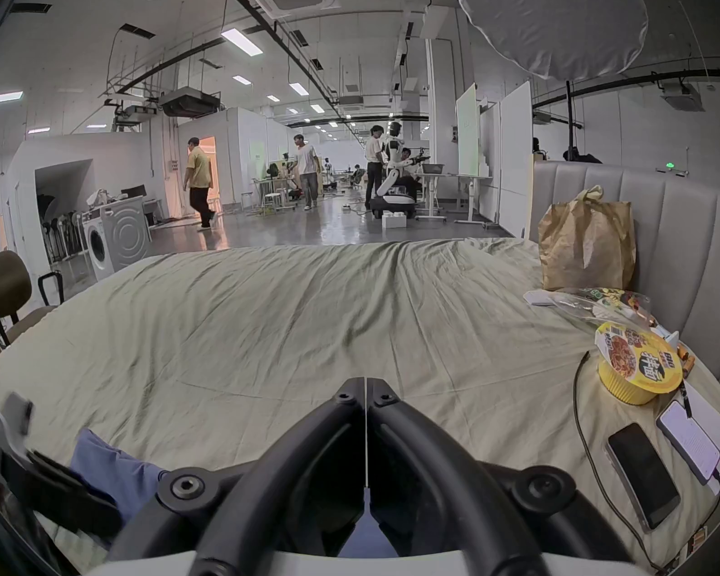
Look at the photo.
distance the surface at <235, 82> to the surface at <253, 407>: 813.3 centimeters
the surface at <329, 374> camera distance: 37.9 centimeters
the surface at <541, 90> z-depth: 512.4 centimeters
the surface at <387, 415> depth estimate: 8.0 centimeters
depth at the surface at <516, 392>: 30.6 centimeters
